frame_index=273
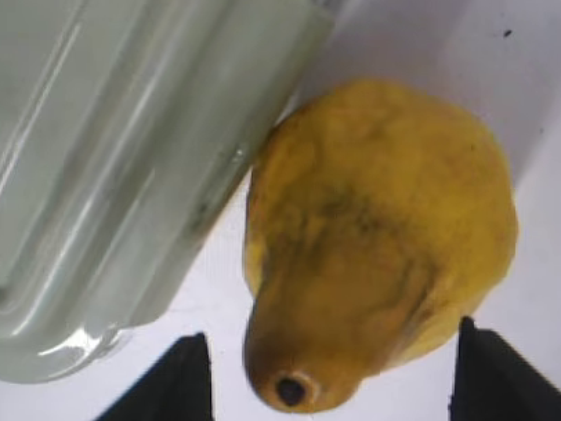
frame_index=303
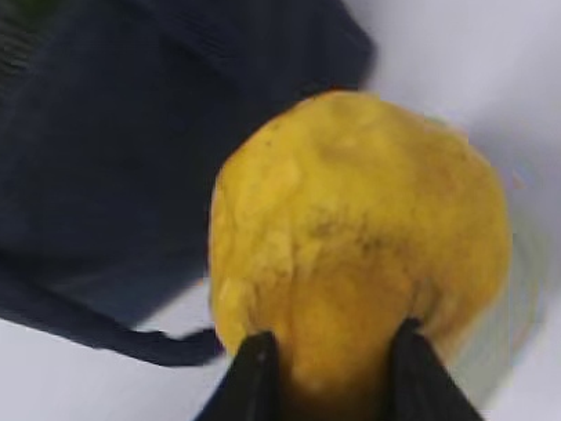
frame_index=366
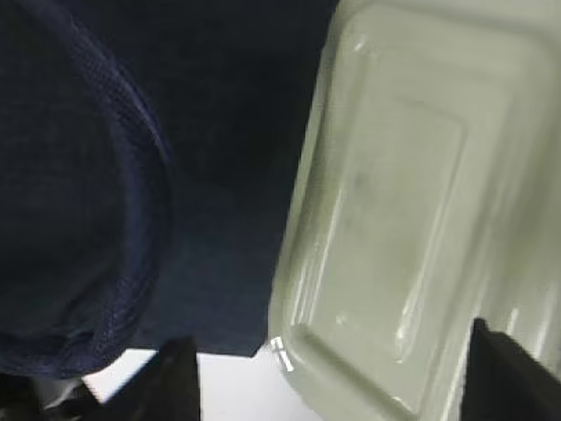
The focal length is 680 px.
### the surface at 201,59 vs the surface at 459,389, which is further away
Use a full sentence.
As for the surface at 201,59 and the surface at 459,389, the farther away is the surface at 201,59.

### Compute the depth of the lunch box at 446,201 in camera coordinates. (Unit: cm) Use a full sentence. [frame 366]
The range from the camera to the lunch box at 446,201 is 16.9 cm.

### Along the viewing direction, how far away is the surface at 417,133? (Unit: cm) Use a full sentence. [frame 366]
The z-distance from the camera to the surface at 417,133 is 17.7 cm.

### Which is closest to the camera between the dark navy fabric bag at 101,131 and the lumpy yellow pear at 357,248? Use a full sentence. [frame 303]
Depth-wise, of the dark navy fabric bag at 101,131 and the lumpy yellow pear at 357,248, the nearer is the lumpy yellow pear.

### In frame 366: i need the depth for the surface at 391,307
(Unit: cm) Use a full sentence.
Along the camera's viewing axis, the surface at 391,307 is 18.4 cm out.

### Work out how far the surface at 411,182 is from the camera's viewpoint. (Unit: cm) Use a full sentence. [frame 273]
The distance between the camera and the surface at 411,182 comes out to 14.3 cm.

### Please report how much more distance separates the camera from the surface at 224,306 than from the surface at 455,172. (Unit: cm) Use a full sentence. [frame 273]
The range offset of the surface at 224,306 beyond the surface at 455,172 is 7.1 cm.

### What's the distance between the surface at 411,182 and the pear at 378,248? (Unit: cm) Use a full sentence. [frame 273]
Taking depth into account, the surface at 411,182 and the pear at 378,248 are 1.8 cm apart.

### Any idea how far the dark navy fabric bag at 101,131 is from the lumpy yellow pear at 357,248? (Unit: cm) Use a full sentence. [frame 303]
The direct distance between the dark navy fabric bag at 101,131 and the lumpy yellow pear at 357,248 works out to 13.5 cm.

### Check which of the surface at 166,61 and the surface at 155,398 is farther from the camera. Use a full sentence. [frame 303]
Between the surface at 166,61 and the surface at 155,398, the more distant from the lens is the surface at 155,398.

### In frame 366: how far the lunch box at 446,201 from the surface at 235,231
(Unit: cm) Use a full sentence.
The direct distance between the lunch box at 446,201 and the surface at 235,231 works out to 11.3 cm.

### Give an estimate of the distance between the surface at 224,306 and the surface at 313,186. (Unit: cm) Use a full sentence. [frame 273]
The straight-line distance between the surface at 224,306 and the surface at 313,186 is 8.3 cm.

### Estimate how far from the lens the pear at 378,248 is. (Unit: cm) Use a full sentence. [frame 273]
Measured from the camera, the pear at 378,248 is 13.6 cm away.

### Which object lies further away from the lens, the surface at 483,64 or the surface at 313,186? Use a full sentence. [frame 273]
Ranking the surface at 483,64 and the surface at 313,186 by depth, the farther comes out as the surface at 483,64.

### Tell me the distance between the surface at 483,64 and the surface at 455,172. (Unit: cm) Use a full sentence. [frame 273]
The surface at 483,64 and the surface at 455,172 sit about 5.5 cm from each other.

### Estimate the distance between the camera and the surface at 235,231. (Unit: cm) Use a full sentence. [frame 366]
Measured from the camera, the surface at 235,231 is 26.4 cm away.

